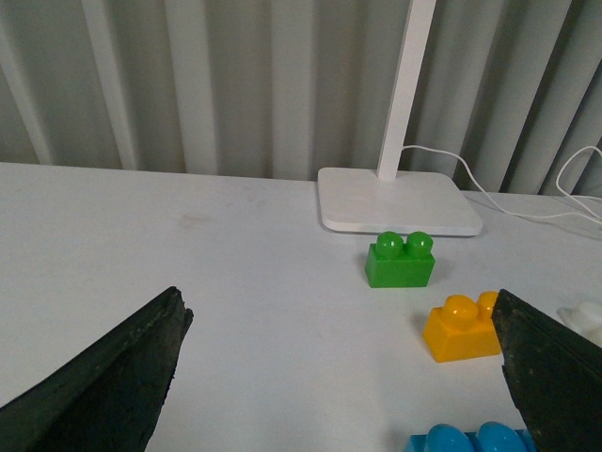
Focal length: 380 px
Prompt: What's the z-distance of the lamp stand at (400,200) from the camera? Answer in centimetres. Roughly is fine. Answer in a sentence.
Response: The lamp stand at (400,200) has a depth from the camera of 54 centimetres.

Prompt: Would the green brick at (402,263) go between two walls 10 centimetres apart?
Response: Yes

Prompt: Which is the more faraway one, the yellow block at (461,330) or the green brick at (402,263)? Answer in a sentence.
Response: Between the yellow block at (461,330) and the green brick at (402,263), the more distant from the lens is the green brick.

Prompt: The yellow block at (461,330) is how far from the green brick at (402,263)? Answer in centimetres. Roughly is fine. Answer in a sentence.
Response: The Euclidean distance from the green brick at (402,263) to the yellow block at (461,330) measures 10 centimetres.

